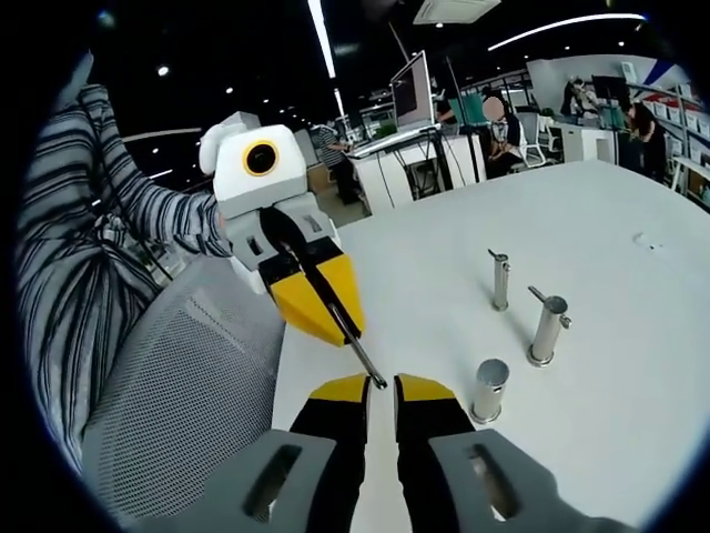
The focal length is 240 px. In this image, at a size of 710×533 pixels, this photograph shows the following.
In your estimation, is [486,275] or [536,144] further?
[536,144]

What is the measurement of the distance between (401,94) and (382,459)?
97.6 cm

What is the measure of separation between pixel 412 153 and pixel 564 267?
1878mm

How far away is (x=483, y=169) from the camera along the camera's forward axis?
1.883 metres

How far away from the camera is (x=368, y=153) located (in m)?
0.561

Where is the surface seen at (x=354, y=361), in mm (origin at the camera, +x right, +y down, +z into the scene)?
(-16, 93, 230)

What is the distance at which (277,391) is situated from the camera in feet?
0.719

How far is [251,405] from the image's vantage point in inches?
8.21

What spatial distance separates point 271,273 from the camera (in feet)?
0.415

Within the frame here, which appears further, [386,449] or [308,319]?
[386,449]

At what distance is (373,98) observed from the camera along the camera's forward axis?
3687 mm

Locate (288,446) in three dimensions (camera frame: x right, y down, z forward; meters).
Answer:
(-0.022, 0.047, 0.048)

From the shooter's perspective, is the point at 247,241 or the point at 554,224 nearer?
the point at 247,241

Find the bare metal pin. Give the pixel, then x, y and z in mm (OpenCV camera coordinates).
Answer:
(487, 389), at (65, 65, 107)

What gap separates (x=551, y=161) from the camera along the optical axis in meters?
2.447

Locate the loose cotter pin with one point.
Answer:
(365,358)

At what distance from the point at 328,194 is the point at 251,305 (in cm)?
491.2

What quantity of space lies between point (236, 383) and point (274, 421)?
6.6cm

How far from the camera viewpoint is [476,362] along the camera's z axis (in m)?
0.182
